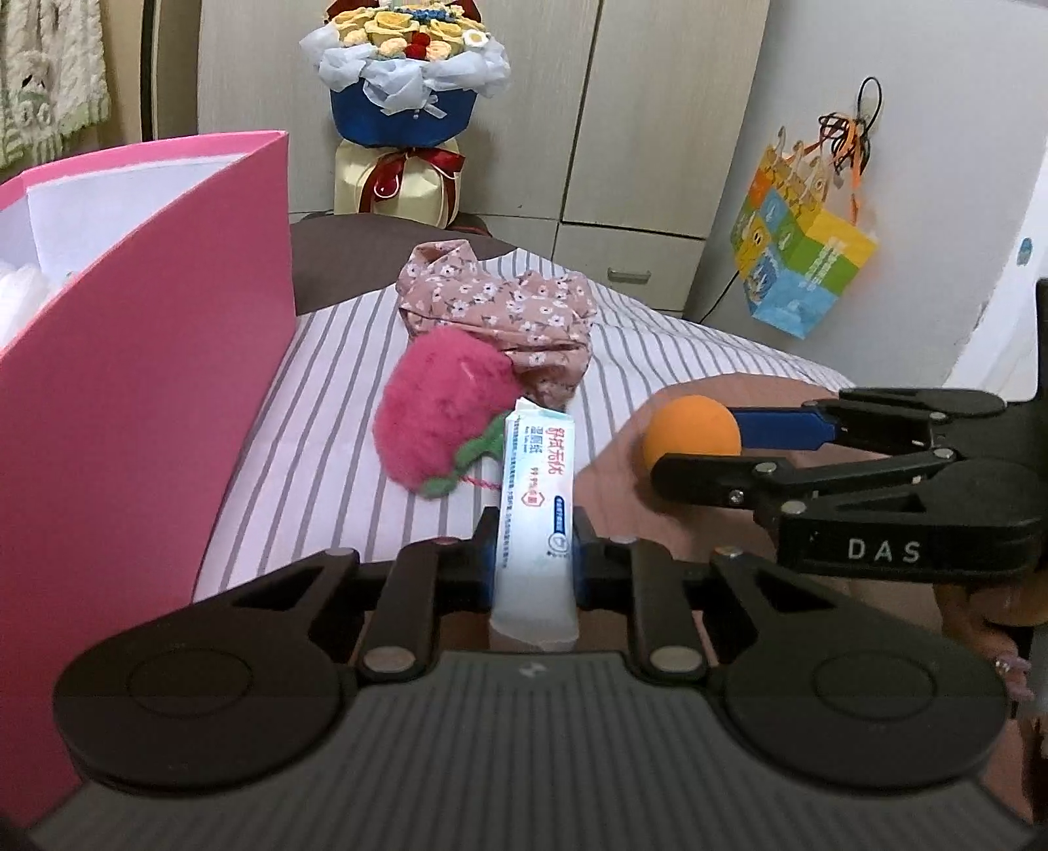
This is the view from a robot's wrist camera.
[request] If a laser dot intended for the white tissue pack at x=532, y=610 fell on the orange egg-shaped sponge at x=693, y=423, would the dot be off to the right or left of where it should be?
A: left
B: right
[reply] B: right
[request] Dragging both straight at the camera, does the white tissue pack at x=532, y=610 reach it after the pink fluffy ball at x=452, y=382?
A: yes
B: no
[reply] B: no
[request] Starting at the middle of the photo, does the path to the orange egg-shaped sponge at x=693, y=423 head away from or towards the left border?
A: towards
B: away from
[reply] B: away from
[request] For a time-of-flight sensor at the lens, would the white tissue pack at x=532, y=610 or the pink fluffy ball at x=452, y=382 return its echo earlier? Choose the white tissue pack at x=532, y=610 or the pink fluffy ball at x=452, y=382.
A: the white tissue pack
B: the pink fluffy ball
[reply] A: the white tissue pack
